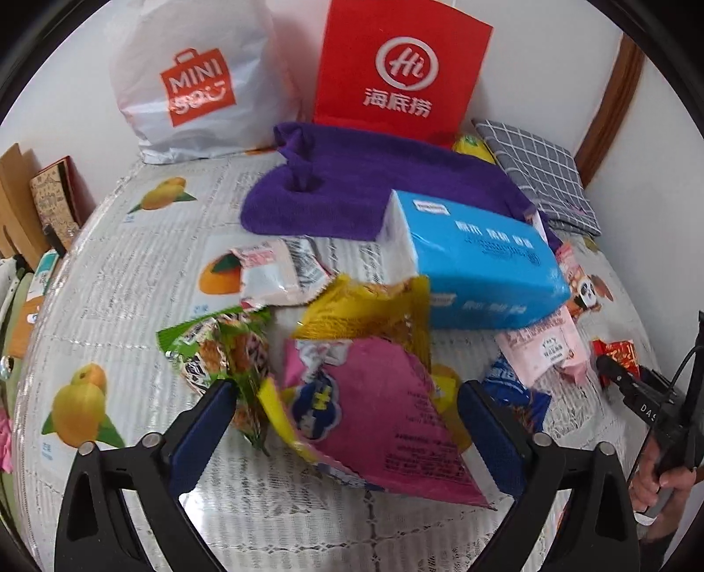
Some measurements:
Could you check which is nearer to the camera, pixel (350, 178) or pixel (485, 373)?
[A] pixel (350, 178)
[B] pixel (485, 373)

B

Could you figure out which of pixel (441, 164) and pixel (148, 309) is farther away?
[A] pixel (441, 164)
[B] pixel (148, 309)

A

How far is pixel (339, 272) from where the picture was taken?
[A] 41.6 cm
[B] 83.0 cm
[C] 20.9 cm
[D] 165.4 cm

C

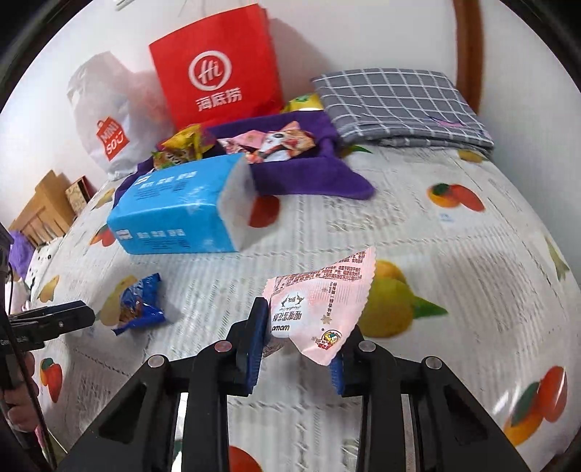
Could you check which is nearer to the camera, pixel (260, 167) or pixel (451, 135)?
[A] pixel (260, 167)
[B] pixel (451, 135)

A

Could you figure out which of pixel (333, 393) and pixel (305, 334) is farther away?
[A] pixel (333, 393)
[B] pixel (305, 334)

A

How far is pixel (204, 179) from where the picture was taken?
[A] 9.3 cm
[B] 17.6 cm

B

